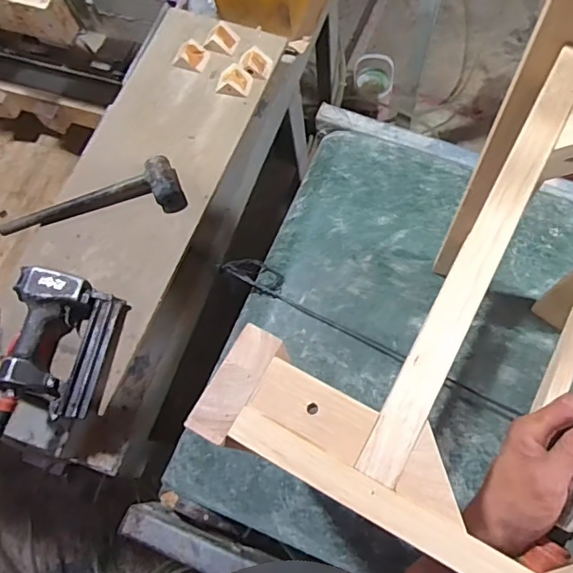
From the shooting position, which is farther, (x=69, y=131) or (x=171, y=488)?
(x=69, y=131)

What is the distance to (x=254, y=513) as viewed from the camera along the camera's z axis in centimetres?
82.3

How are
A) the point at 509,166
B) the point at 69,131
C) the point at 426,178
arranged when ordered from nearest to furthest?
the point at 509,166, the point at 426,178, the point at 69,131

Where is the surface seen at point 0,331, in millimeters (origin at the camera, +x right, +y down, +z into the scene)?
(-489, 78, 900)

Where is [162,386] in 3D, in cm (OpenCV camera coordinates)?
(-22.6, 18.3, 93.5)

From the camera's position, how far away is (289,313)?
947 millimetres

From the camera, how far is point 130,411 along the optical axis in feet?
2.999

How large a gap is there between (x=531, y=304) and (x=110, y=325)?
748mm

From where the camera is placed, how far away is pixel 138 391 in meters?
0.922

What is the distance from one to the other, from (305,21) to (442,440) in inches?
36.92

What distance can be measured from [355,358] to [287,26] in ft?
2.409

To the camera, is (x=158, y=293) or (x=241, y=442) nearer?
(x=241, y=442)

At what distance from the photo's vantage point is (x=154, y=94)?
3.471 feet

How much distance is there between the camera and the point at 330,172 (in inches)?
41.37

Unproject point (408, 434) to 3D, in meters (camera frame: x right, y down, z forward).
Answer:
(0.079, 0.096, 0.319)

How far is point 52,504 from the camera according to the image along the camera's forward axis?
55.51 inches

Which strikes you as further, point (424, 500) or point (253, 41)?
point (253, 41)

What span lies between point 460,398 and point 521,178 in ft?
1.896

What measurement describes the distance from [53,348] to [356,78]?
1360 millimetres

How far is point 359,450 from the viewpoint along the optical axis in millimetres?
319

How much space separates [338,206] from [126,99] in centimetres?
48.8

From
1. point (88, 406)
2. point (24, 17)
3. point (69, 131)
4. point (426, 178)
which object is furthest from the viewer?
point (69, 131)

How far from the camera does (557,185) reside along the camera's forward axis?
39.12 inches
